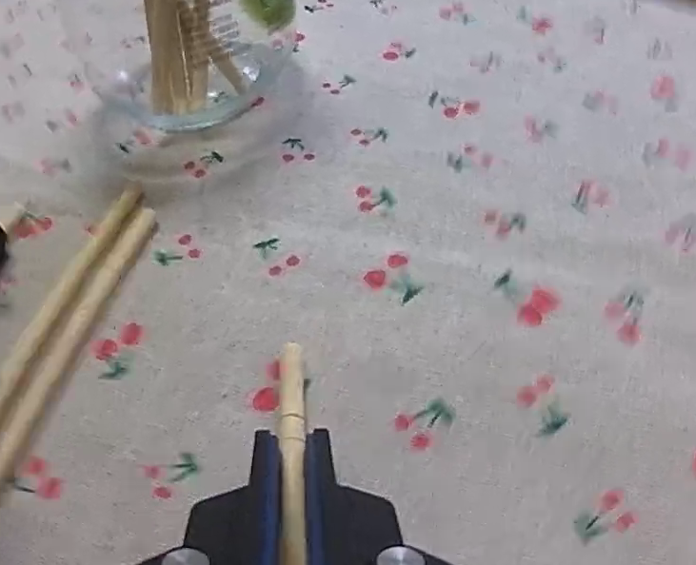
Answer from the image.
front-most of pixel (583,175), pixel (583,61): Pixel (583,175)
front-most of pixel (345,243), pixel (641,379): Pixel (641,379)
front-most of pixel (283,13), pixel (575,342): Pixel (575,342)
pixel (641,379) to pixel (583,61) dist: 14.5 centimetres
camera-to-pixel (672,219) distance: 16.7 centimetres
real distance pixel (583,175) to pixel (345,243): 8.3 centimetres
